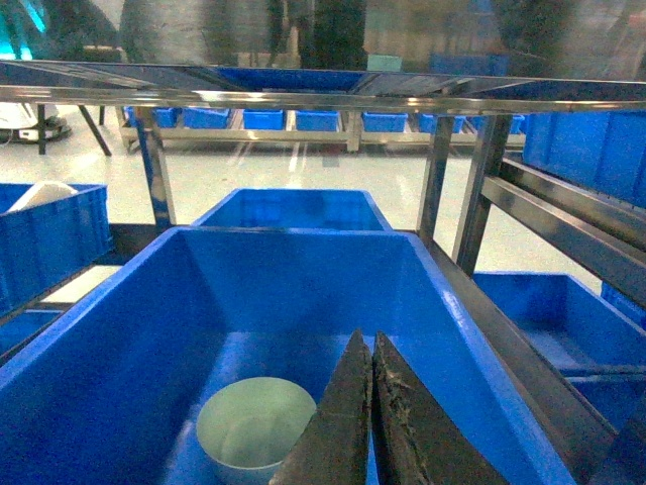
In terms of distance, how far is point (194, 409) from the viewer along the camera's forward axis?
1.557 ft

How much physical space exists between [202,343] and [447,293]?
371mm

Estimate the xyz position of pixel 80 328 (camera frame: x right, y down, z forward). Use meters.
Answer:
(-0.212, 0.067, 0.341)

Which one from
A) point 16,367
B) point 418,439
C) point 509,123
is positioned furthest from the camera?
point 509,123

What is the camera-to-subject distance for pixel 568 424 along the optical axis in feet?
1.447

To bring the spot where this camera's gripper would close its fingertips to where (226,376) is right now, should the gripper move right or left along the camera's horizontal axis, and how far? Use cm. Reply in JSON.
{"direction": "left", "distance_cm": 14.7}

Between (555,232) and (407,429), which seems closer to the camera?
(407,429)

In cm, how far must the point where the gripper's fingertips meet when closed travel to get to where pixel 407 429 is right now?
3.4

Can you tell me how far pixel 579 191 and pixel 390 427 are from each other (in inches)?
29.47

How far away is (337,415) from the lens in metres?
0.070

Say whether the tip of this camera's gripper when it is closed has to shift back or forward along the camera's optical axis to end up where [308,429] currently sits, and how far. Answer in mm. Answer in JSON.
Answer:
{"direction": "back", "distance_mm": 33}

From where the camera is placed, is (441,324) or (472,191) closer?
(441,324)

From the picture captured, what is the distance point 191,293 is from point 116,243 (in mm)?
583

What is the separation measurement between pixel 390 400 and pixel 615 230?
2.157ft

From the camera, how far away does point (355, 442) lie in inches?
2.57

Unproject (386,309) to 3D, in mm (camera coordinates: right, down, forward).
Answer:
(87, 91, 621)

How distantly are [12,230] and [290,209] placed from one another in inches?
22.17

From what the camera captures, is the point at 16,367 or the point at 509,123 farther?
the point at 509,123

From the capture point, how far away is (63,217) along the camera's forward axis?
2.743ft

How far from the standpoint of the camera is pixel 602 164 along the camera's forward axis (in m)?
0.763

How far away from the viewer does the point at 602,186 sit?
0.759 metres

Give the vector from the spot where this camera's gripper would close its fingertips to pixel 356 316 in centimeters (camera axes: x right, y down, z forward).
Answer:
(3.3, 8.0, 52.4)

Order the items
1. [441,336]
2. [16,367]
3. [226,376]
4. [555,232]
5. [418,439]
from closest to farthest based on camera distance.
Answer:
[418,439] → [16,367] → [441,336] → [226,376] → [555,232]

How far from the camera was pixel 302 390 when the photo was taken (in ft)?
1.453

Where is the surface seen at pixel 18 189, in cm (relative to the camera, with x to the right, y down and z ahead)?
(-75.4, -14.9, 96.8)

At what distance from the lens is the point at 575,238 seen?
623 millimetres

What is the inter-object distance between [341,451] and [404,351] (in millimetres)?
517
